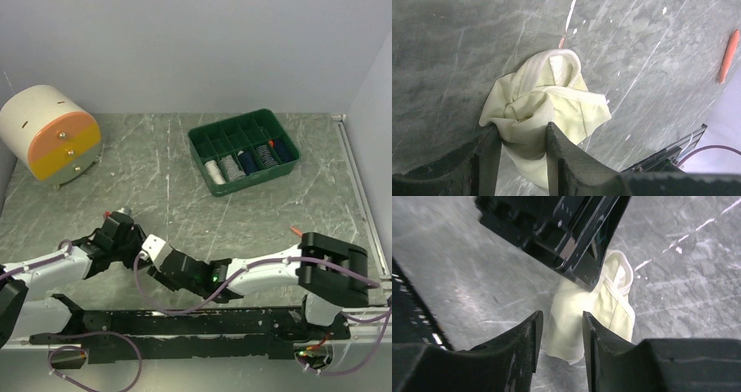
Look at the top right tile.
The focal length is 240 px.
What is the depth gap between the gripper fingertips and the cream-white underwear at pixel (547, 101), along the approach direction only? ~0.6 centimetres
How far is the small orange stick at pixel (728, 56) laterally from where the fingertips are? right 33.9 centimetres
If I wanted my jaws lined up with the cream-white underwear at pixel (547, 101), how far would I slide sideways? right 1.5 centimetres
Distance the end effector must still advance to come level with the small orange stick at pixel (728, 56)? ~23.2 centimetres
